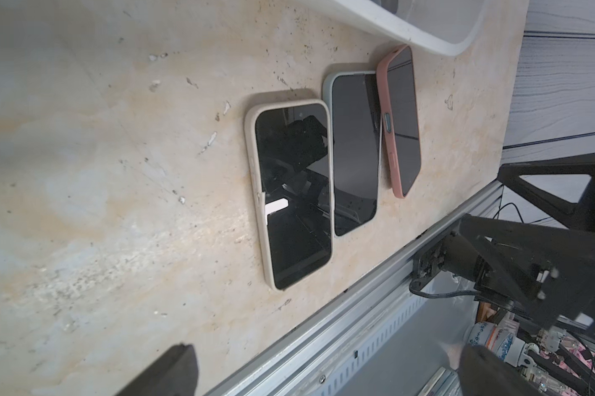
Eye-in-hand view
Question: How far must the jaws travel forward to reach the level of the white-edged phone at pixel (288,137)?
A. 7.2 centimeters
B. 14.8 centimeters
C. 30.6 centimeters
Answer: B.

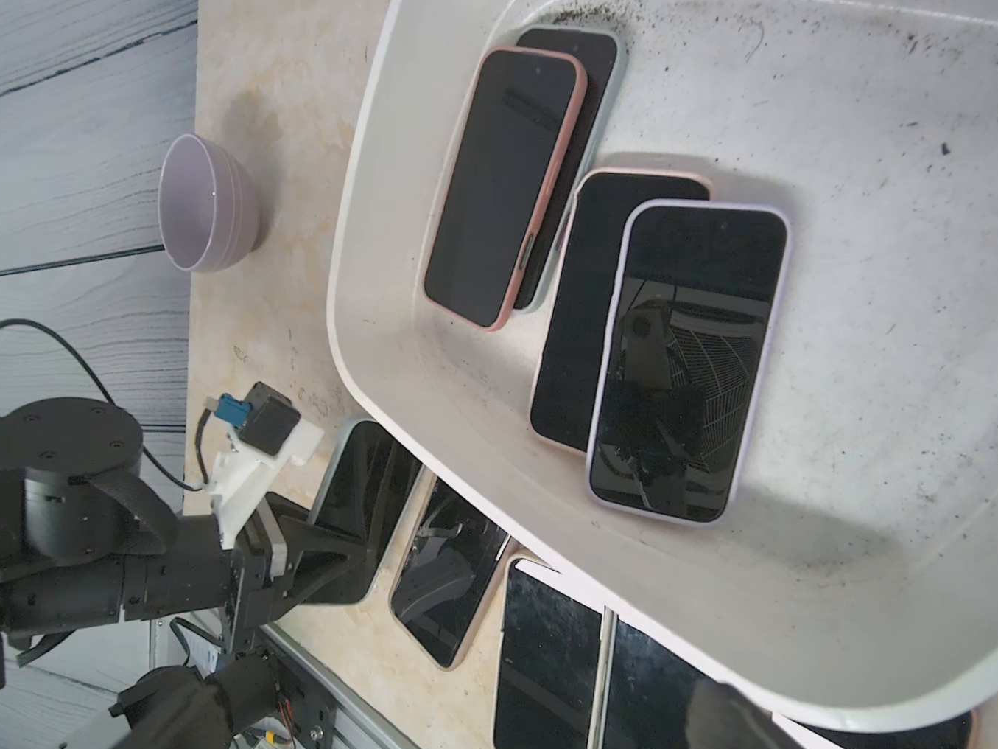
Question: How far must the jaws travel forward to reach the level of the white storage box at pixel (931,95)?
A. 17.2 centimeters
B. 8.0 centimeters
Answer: A.

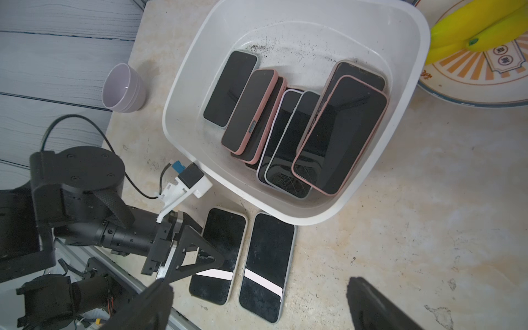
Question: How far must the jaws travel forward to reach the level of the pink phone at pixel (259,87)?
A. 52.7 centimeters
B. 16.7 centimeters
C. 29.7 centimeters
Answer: C.

